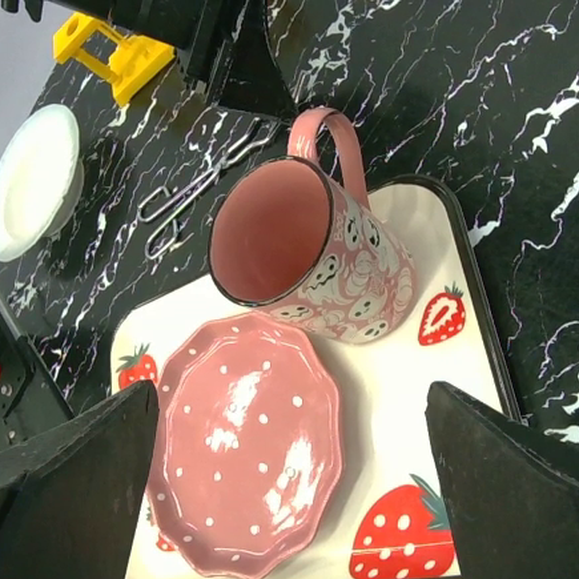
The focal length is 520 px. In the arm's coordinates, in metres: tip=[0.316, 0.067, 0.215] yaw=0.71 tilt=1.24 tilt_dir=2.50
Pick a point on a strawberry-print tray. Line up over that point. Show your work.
Strawberry-print tray: at (385, 535)
Spot straight below the gripper: (477, 440)
Error right in the image ≈ -0.064 m
Error up in the image ≈ -0.056 m
Image right, in the arm's axes = (cos(yaw), sin(yaw)) = (cos(0.71), sin(0.71)) = (0.758, 0.652)
Image up, in the arm's axes = (-sin(yaw), cos(yaw)) = (-0.652, 0.758)
Move = error right × image right + error up × image up = -0.064 × (0.758, 0.652) + (-0.056) × (-0.652, 0.758) = (-0.012, -0.084) m
Target = tip + move = (0.316, 0.067) + (-0.012, -0.084) = (0.304, -0.017) m
Length of the move = √((-0.012)² + (-0.084)²) = 0.085 m
Already lined up (within 0.02 m)? 0.085 ≥ 0.02, so no
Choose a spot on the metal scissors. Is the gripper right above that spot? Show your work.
Metal scissors: at (248, 143)
Spot straight below the gripper: (477, 440)
Error right in the image ≈ -0.182 m
Error up in the image ≈ 0.285 m
Image right, in the arm's axes = (cos(yaw), sin(yaw)) = (cos(0.71), sin(0.71)) = (0.758, 0.652)
Image up, in the arm's axes = (-sin(yaw), cos(yaw)) = (-0.652, 0.758)
Move = error right × image right + error up × image up = -0.182 × (0.758, 0.652) + 0.285 × (-0.652, 0.758) = (-0.324, 0.097) m
Target = tip + move = (0.316, 0.067) + (-0.324, 0.097) = (-0.008, 0.164) m
Length of the move = √((-0.324)² + 0.097²) = 0.338 m
Lined up (within 0.02 m)? 0.338 ≥ 0.02, so no
